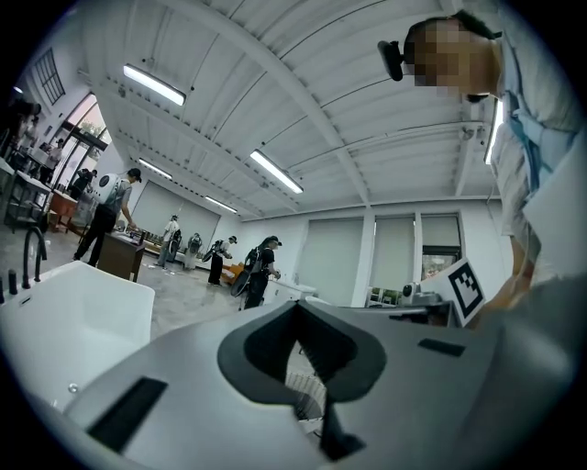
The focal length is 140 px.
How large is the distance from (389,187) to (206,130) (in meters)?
3.537

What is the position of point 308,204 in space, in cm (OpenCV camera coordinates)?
(40.0, -85.2, 377.3)

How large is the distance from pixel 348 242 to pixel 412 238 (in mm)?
1311

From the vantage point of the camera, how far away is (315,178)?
8.805 ft

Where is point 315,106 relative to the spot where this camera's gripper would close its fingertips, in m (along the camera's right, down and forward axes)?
(0.235, -1.551, 1.158)

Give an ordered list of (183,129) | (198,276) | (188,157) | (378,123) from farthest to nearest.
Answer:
(198,276) > (188,157) > (183,129) > (378,123)

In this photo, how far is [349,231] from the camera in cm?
302.1

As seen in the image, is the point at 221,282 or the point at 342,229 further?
the point at 221,282

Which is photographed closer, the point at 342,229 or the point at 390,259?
the point at 390,259

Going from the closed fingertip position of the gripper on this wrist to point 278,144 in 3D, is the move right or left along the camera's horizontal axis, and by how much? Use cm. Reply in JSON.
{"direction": "left", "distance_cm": 26.9}

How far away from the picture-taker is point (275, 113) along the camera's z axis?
4.916 feet

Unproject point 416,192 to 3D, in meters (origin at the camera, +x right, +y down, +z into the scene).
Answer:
(2.279, -0.793, 2.018)

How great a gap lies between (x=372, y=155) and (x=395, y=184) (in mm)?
834

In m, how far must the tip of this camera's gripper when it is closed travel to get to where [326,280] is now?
3.104

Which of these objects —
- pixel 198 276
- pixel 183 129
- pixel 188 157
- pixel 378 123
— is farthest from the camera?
pixel 198 276

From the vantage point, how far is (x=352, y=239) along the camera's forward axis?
2922mm

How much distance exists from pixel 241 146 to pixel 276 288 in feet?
9.842

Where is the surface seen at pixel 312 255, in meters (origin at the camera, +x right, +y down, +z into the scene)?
(0.456, 0.525, 3.446)

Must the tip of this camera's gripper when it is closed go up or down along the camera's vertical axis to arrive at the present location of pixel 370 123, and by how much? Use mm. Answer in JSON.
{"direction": "up", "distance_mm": 1440}

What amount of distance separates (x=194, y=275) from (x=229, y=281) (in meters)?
1.138

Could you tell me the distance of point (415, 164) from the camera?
5.203 feet

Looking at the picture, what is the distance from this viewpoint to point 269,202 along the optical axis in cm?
424.1

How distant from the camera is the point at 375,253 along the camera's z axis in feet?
8.268

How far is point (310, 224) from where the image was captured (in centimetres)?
384.9

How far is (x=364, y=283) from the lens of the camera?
2338 millimetres

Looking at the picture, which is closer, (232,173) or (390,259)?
(390,259)

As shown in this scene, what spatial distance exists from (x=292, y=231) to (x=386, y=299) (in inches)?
114.14
